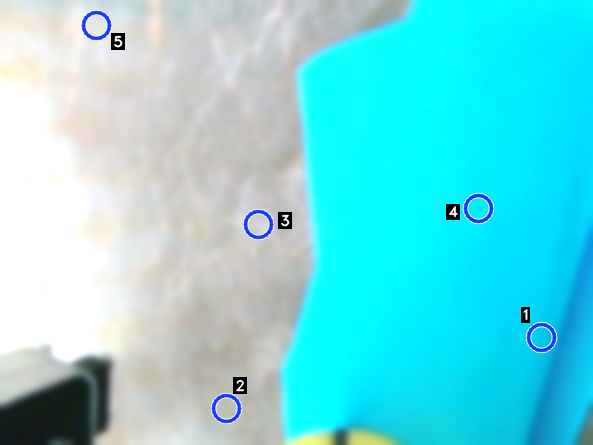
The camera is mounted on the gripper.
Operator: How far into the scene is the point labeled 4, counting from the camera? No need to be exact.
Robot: 8cm.
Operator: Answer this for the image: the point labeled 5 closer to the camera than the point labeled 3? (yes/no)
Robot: No.
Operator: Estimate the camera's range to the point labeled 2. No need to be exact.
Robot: 17cm.
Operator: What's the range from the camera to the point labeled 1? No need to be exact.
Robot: 7cm.
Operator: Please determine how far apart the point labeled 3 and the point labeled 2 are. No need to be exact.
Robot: 7cm.
